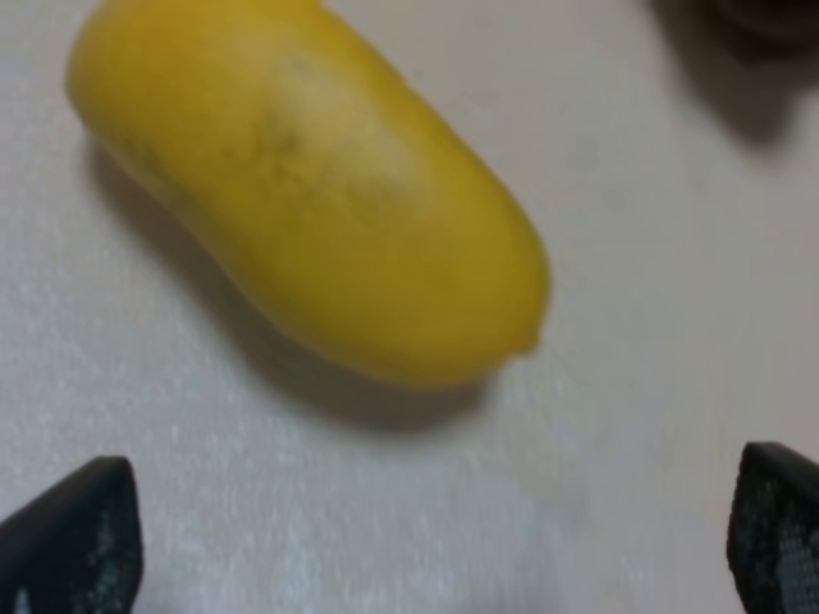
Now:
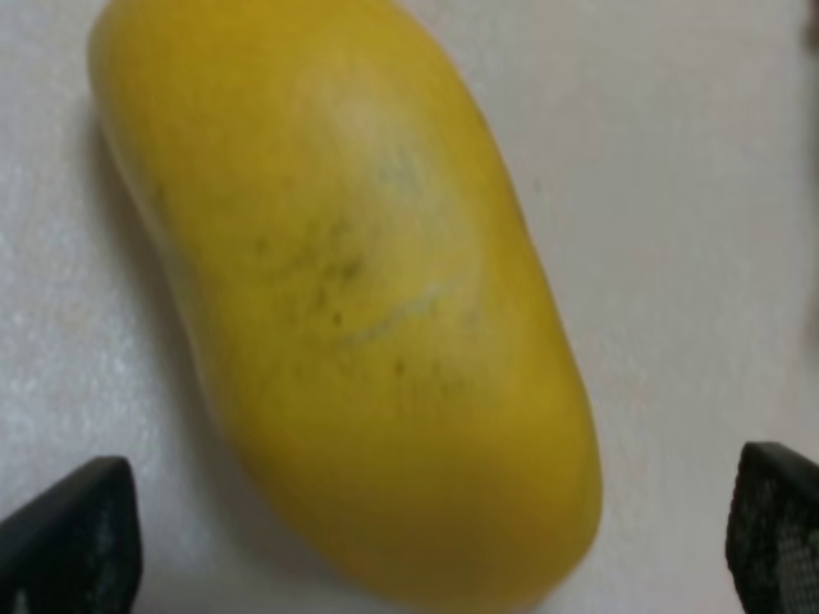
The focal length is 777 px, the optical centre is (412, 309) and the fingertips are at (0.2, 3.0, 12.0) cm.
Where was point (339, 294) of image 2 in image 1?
[291, 162]
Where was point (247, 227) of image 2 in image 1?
[214, 144]
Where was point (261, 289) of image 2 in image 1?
[241, 182]
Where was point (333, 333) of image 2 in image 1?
[298, 190]
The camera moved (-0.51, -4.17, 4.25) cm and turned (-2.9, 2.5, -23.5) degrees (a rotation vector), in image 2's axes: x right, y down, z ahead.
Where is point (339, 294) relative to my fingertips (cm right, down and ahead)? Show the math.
In image 1: (291, 162)
Lens distortion: small
Corrected for the turn = (291, 162) rotated by (2.9, -2.5, 23.5) degrees = (333, 77)
Shift in y = 77 - 294 = -217 px
Pixels from centre = 77 - 309 = -232 px
Depth = (focal length * move down - pixels from centre * move ahead) / shift = (777 * (-4.17) - (-232) * 4.25) / (-217) = (-3240.09 - (-986)) / (-217) = -2254.09 / (-217) = 10.4 cm
Right of the camera = (x - centre x) * depth / focal length = (339 - 412) * 10.4 / 777 = -1.0 cm
Down from the camera = (y - centre y) * depth / focal length = (294 - 309) * 10.4 / 777 = -0.2 cm
Offset = (right, down, depth) - fingertips = (-1.0, -0.2, 10.4) - (0.2, 3.0, 12.0) = (-1.2, -3.2, -1.6) cm
Between the fingers? no
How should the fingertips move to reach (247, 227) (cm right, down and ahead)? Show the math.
In image 1: (214, 144)
Lens distortion: small
Corrected for the turn = (214, 144) rotated by (2.9, -2.5, 23.5) degrees = (268, 27)
Shift in y = 27 - 227 = -200 px
Pixels from centre = 27 - 309 = -282 px
Depth = (focal length * move down - pixels from centre * move ahead) / shift = (777 * (-4.17) - (-282) * 4.25) / (-200) = (-3240.09 - (-1198.5)) / (-200) = -2041.59 / (-200) = 10.2 cm
Right of the camera = (x - centre x) * depth / focal length = (247 - 412) * 10.2 / 777 = -2.2 cm
Down from the camera = (y - centre y) * depth / focal length = (227 - 309) * 10.2 / 777 = -1.1 cm
Offset = (right, down, depth) - fingertips = (-2.2, -1.1, 10.2) - (0.2, 3.0, 12.0) = (-2.4, -4.1, -1.8) cm
Between the fingers? no
